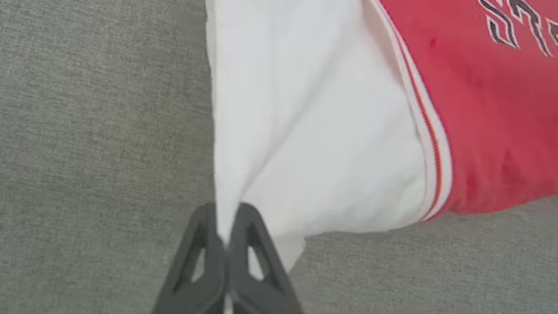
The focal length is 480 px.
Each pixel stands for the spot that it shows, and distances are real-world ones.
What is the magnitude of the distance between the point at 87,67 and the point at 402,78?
0.407ft

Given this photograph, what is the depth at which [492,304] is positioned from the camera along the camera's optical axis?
247 mm

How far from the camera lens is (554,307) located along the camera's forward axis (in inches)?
10.25

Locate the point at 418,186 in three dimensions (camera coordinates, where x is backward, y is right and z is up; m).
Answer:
(-0.169, 0.048, -0.010)

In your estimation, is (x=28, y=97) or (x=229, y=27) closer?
(x=229, y=27)

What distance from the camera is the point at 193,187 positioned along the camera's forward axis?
200mm

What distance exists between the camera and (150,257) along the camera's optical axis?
191 mm

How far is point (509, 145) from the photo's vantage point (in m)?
0.21

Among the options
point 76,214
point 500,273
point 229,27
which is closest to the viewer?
point 229,27

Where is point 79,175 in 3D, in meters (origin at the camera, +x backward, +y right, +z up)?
(-0.185, -0.079, -0.007)

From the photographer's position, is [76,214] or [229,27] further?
[76,214]

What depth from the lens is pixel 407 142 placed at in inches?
6.56

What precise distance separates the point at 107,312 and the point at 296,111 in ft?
0.37

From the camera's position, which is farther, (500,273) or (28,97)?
(500,273)

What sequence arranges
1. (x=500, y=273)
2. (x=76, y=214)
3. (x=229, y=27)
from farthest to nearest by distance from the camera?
(x=500, y=273) → (x=76, y=214) → (x=229, y=27)

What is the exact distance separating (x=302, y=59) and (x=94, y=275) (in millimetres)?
116

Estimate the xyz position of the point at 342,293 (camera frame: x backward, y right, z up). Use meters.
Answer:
(-0.219, 0.028, -0.062)

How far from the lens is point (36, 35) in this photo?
0.19 metres

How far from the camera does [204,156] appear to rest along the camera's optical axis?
20.3 centimetres

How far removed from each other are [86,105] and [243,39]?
0.288ft

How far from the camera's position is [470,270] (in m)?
0.24

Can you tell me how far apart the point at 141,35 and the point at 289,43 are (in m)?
0.09
